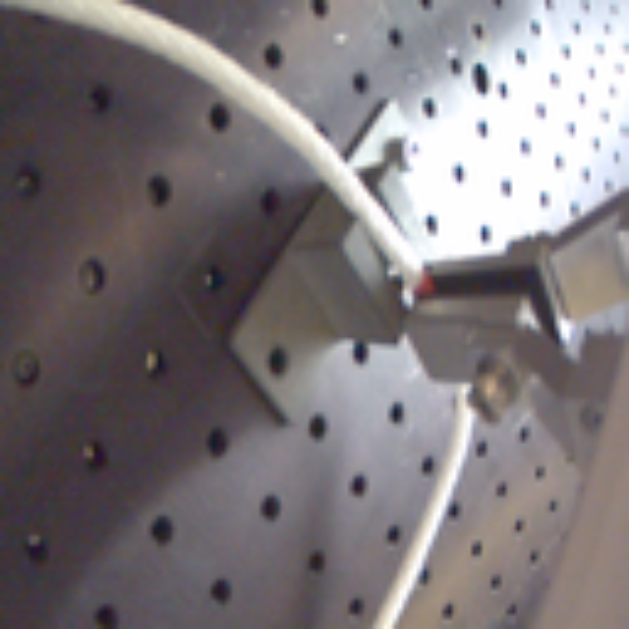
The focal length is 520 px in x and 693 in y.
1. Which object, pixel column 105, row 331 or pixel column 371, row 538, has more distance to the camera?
pixel column 371, row 538
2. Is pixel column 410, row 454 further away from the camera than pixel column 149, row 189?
yes
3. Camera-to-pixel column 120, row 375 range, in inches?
5.0 inches
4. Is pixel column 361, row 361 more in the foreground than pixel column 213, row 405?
no
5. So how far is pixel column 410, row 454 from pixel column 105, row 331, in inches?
4.6 inches
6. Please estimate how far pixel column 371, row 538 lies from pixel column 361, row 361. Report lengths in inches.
1.9 inches
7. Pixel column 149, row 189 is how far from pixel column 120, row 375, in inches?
1.6 inches
